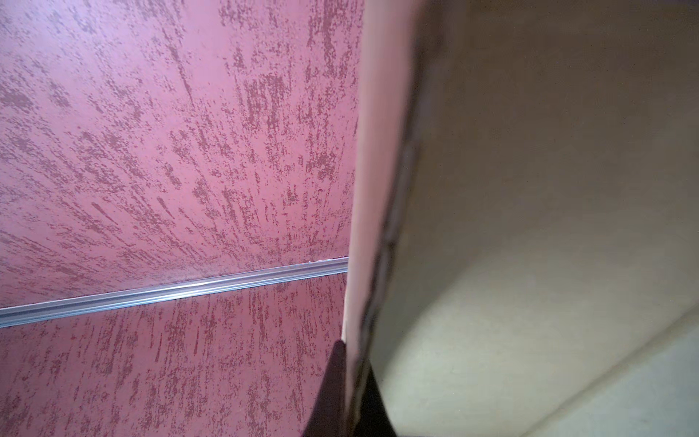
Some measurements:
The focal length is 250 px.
Query: Depth of the spot at (367,360) from the viewer?
Result: 8.0 centimeters
Query: How far is the spot at (303,210) from me, looking through this camera?
Result: 52.9 centimeters
Query: In this picture, how far from the camera is the spot at (155,311)?
Result: 67.2 centimeters
Query: I need to know which is nearer the camera, the spot at (252,118) or the spot at (308,244).
Result: The spot at (252,118)
Query: Out of the spot at (214,423) and the spot at (102,240), which one is the farther away?
Result: The spot at (214,423)
